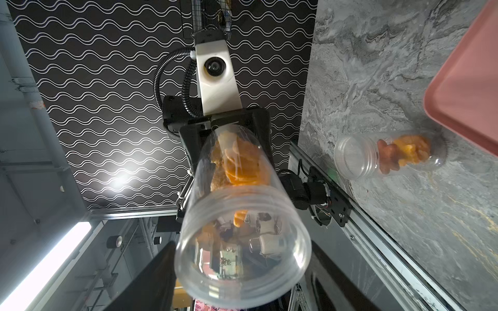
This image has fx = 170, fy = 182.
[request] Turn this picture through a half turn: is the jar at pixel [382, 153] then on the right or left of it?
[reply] Left.
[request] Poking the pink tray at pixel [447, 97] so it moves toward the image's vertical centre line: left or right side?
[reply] Right.
